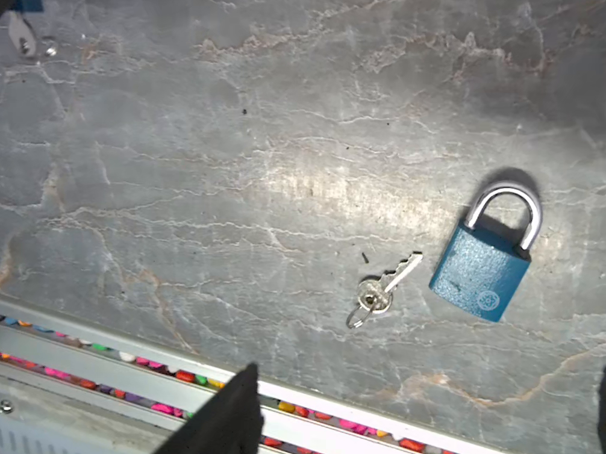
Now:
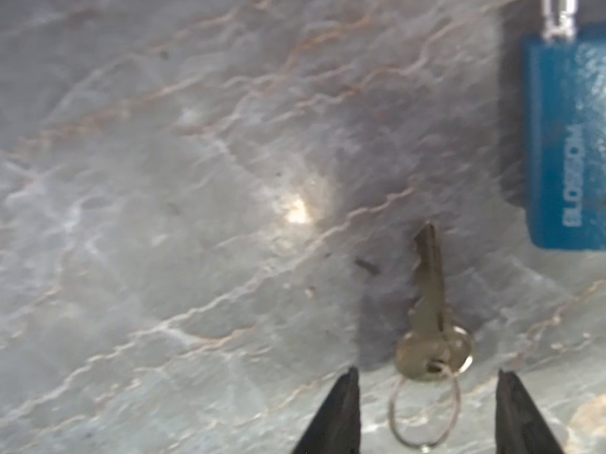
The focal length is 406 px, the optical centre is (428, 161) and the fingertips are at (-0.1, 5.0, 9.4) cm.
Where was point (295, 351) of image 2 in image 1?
[313, 273]
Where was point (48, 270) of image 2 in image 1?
[245, 180]
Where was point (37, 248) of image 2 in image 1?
[249, 171]
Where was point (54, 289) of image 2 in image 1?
[240, 188]
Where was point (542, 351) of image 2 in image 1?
[410, 337]
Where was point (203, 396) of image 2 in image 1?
[259, 268]
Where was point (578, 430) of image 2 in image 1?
[405, 388]
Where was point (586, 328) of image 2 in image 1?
[432, 338]
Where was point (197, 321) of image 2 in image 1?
[284, 236]
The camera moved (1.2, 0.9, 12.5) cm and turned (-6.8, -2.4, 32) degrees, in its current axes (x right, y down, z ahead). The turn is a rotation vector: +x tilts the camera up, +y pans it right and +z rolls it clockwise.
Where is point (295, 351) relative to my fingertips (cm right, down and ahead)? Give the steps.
Match in image 1: (313, 273)
Lens distortion: small, but non-square pixels can throw off triangulation
Depth by eye ≈ 10.1 cm
Right of the camera ≈ -3.3 cm
Down from the camera ≈ 4.4 cm
From the fingertips = (right, down, depth) - fingertips = (-3.3, 4.4, 10.1) - (-0.1, 5.0, 9.4) = (-3.2, -0.6, 0.7) cm
Between the fingers? maybe
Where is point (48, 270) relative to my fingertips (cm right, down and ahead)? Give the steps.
Match in image 1: (245, 180)
Lens distortion: small
Without the rotation = (245, 180) rotated by (6.8, 2.4, -32) degrees = (290, 221)
Shift in x = 290 - 48 = 242 px
Pixels from centre = 290 - 428 = -138 px
Depth = (focal length * move right - pixels from centre * move ahead) / shift = (406 * 1.2 - (-138) * 12.5) / 242 = (487.2 - (-1725)) / 242 = 2212.2 / 242 = 9.1 cm
Right of the camera ≈ -8.6 cm
Down from the camera ≈ 2.3 cm
From the fingertips = (right, down, depth) - fingertips = (-8.6, 2.3, 9.1) - (-0.1, 5.0, 9.4) = (-8.5, -2.7, -0.3) cm
Between the fingers? no
